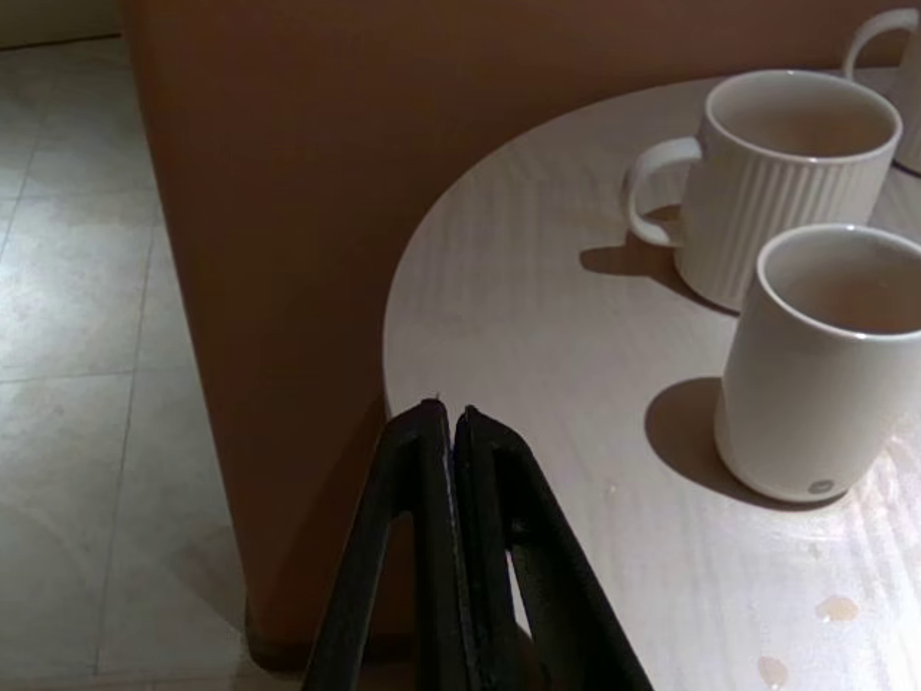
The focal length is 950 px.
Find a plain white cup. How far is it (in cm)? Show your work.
Position in the image: (851, 305)
Edge pixels: (749, 487), (886, 232)
Apparent span = √((886 − 749)² + (487 − 232)²) = 289 px
Actual span ≈ 11.6 cm
Distance = focal length × actual span / apparent span = 950 × 11.6 / 289 = 38.1 cm
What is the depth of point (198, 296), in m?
0.79
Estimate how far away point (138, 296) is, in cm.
167.6
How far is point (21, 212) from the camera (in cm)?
186.4
